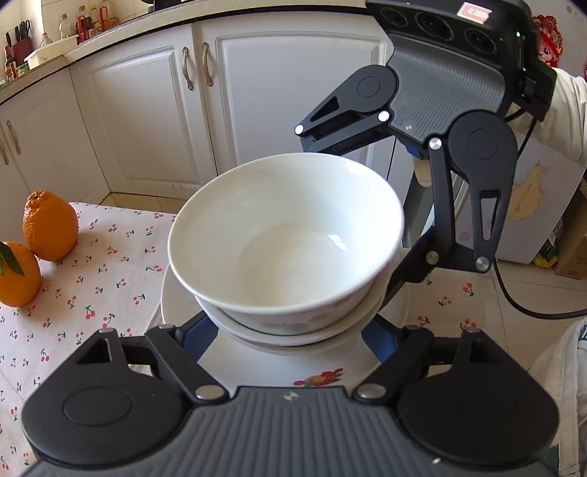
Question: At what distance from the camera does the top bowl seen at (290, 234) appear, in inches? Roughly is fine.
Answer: ~6 inches

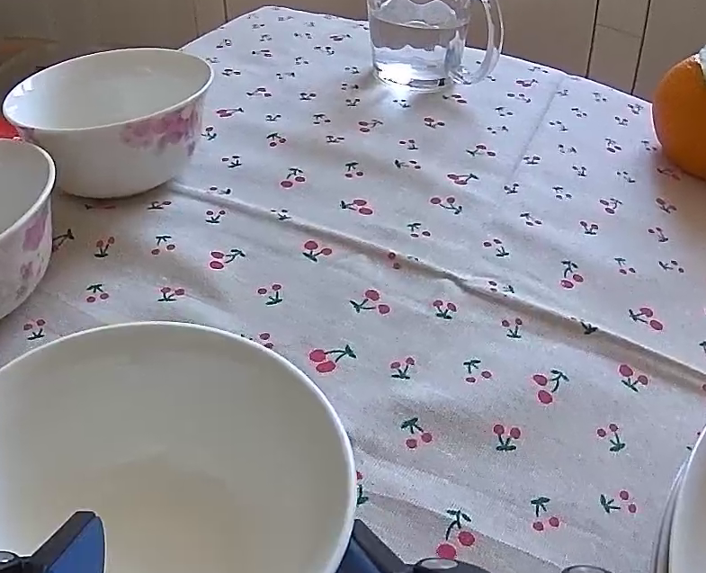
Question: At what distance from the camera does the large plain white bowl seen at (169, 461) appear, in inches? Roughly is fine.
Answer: ~7 inches

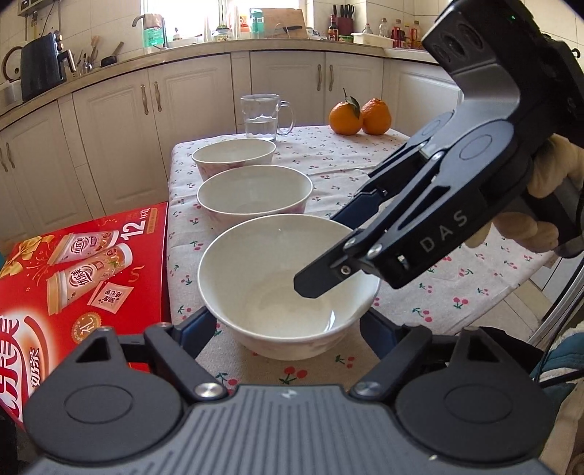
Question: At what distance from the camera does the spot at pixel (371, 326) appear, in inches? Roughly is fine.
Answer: ~5 inches

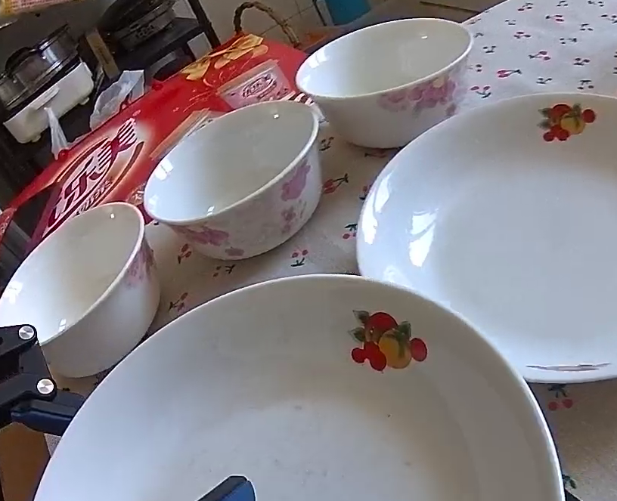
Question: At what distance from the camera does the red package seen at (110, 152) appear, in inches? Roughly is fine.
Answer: ~24 inches

